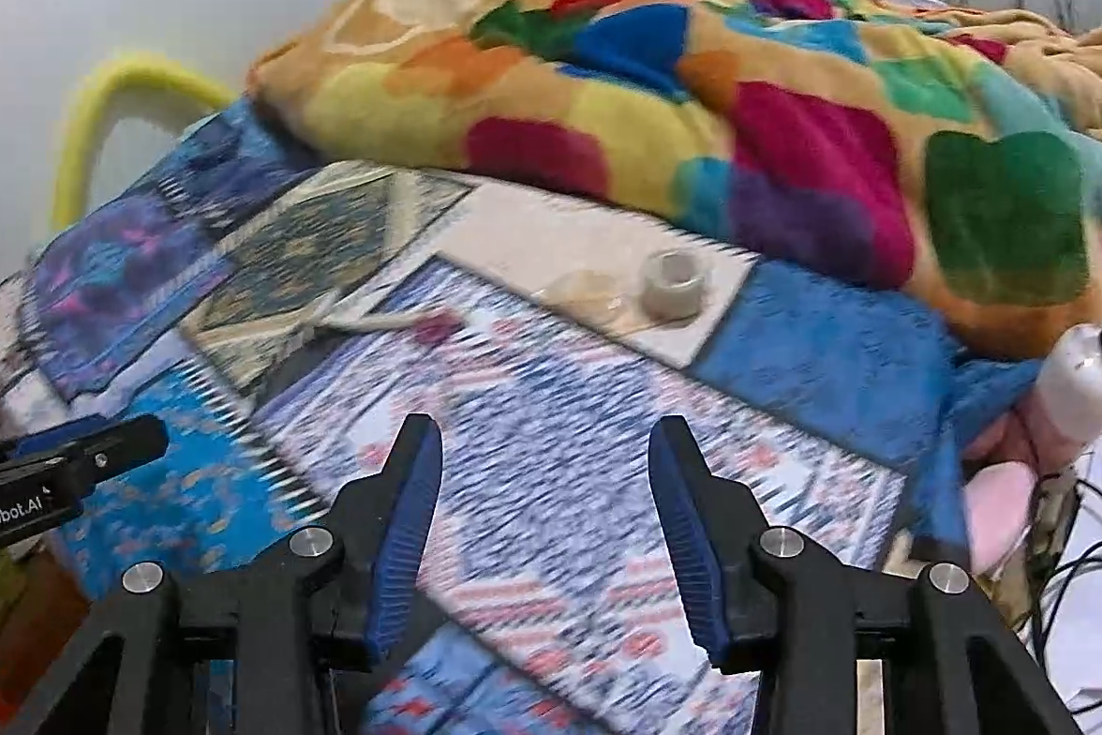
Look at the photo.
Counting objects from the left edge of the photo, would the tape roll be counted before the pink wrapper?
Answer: no
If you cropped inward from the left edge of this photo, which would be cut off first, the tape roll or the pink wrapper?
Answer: the pink wrapper
